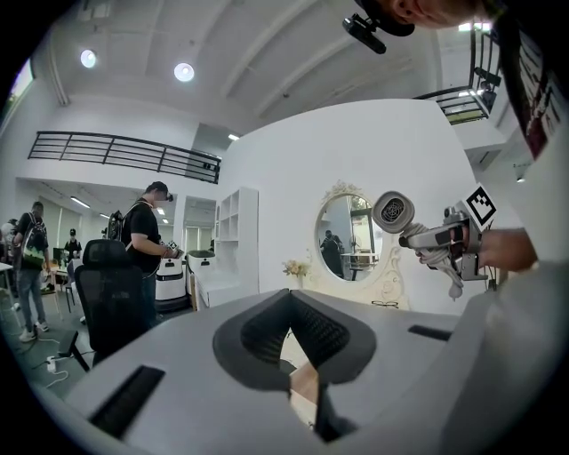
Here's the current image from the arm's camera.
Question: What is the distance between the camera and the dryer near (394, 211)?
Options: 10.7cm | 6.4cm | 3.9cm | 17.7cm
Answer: 17.7cm

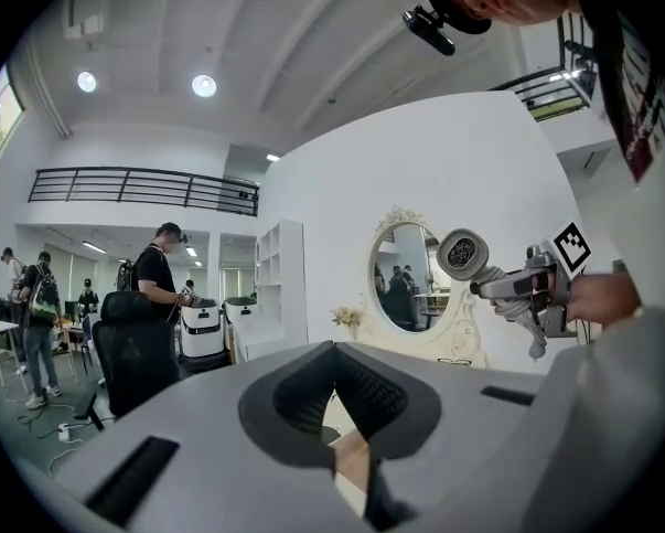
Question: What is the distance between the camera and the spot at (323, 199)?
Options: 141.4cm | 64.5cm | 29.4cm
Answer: 141.4cm

